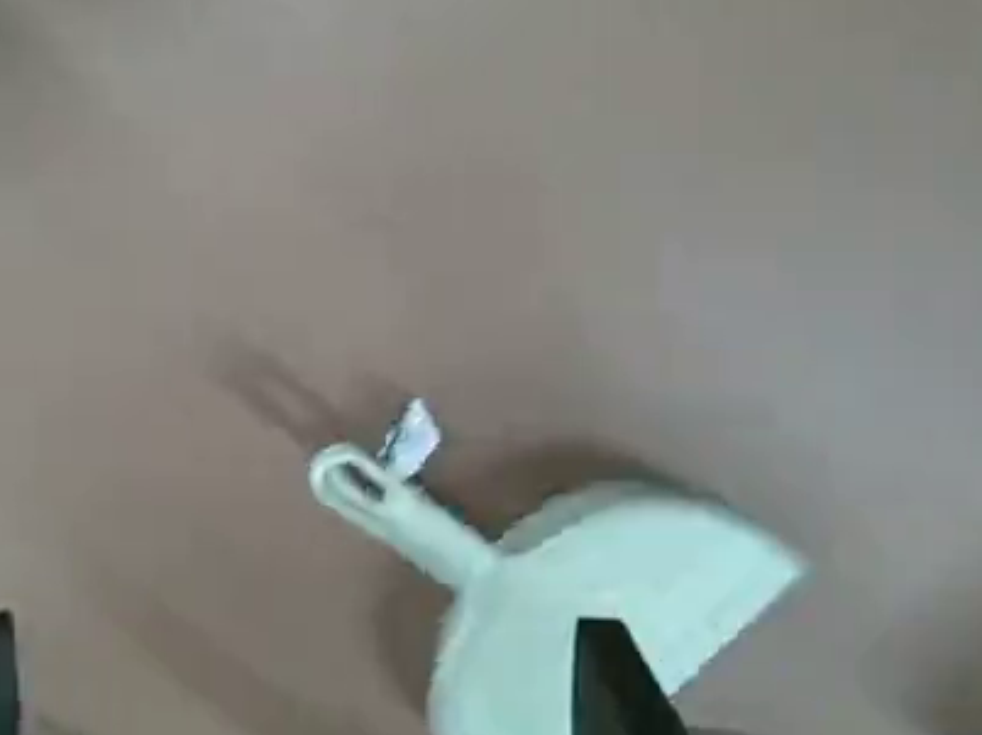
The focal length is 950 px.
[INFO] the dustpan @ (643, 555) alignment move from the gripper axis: right by 6.8 inches; down by 5.3 inches
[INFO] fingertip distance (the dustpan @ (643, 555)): 17.6 inches
